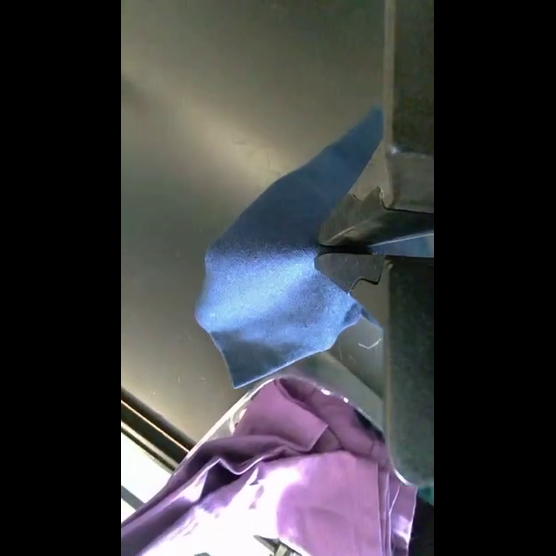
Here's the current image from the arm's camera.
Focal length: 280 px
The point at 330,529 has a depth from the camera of two hundred twelve millimetres.
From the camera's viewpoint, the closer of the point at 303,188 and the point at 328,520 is the point at 303,188.
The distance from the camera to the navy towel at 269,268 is one hundred seventeen millimetres.
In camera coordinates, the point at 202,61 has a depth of two hundred eighty-one millimetres.
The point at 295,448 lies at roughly two hundred twenty-seven millimetres from the camera.
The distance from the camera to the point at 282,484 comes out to two hundred twenty-five millimetres.
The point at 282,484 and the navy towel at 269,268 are two hundred three millimetres apart.
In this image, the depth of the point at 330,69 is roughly two hundred sixty-three millimetres.
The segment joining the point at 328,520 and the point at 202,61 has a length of four hundred twenty-seven millimetres.
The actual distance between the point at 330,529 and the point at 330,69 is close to three hundred ninety-two millimetres.
